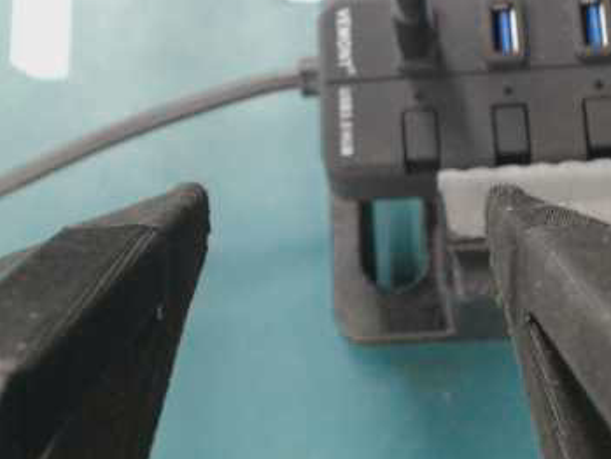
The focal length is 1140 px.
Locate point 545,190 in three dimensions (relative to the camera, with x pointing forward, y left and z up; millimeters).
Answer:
(253, -54, 9)

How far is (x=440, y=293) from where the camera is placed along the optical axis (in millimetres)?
296

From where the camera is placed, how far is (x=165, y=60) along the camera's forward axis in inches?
13.36

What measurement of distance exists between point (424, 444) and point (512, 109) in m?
0.092

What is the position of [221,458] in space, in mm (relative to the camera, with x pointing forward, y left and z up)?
(302, 22, -60)

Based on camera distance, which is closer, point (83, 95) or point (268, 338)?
point (268, 338)

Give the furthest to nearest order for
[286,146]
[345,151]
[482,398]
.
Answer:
[286,146] → [482,398] → [345,151]

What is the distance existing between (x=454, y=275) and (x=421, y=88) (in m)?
0.044

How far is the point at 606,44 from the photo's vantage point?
0.259m

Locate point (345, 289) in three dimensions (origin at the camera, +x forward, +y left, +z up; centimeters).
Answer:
(30.1, -1.1, -1.6)

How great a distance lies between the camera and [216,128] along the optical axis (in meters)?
0.331

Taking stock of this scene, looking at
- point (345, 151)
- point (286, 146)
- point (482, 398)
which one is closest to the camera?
point (345, 151)

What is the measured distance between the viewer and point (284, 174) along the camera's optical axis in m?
0.324

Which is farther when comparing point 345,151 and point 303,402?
point 303,402

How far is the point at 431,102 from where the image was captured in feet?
0.860

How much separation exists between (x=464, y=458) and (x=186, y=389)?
0.076 m

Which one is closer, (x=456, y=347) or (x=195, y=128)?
(x=456, y=347)

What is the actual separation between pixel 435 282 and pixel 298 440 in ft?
0.179

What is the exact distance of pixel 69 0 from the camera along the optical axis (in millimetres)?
350

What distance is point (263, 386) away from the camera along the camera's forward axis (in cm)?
30.6

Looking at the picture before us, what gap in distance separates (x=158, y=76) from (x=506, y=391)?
5.38 inches

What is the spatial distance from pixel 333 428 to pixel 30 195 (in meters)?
0.111

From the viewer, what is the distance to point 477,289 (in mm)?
257
